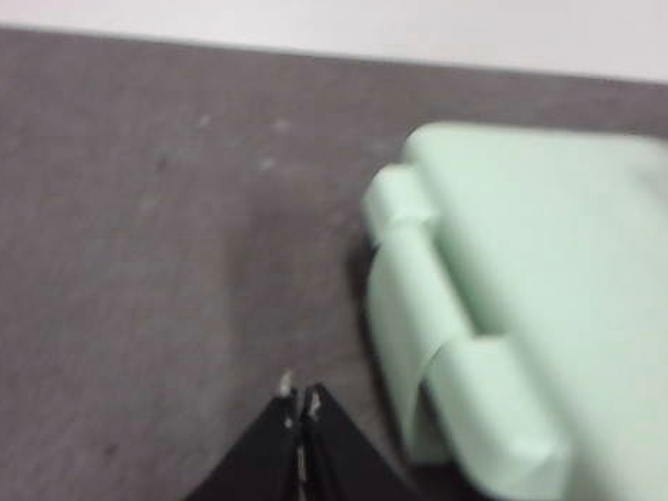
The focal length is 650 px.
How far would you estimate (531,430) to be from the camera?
191 mm

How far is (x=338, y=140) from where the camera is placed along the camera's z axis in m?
0.523

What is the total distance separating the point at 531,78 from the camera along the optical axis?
0.728 metres

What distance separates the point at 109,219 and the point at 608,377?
0.286 m

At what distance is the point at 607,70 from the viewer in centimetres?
77.2

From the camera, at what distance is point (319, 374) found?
1.000 ft

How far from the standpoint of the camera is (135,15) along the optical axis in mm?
642

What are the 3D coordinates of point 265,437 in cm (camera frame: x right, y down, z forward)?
(-1.0, 2.8, 9.8)

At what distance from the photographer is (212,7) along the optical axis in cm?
65.2

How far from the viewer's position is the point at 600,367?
20.7 centimetres

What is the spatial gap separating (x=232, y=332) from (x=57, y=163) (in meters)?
0.196

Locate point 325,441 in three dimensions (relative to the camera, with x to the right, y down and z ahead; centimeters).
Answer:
(-0.1, 2.8, 9.6)

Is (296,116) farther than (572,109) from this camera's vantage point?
No

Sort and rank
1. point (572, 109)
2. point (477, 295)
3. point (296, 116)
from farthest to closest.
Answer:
point (572, 109) → point (296, 116) → point (477, 295)

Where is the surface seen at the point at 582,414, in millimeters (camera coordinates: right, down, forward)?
(71, 47, 191)

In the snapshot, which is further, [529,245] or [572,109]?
[572,109]

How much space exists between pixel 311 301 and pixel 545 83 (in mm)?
490

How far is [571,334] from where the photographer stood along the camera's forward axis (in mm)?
219

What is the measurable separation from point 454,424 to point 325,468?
0.410 ft

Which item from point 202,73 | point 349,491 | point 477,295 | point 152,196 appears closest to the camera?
point 349,491

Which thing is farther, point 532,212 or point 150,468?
point 532,212

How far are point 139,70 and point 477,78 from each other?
1.148 feet

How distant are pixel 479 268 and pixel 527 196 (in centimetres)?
6.1
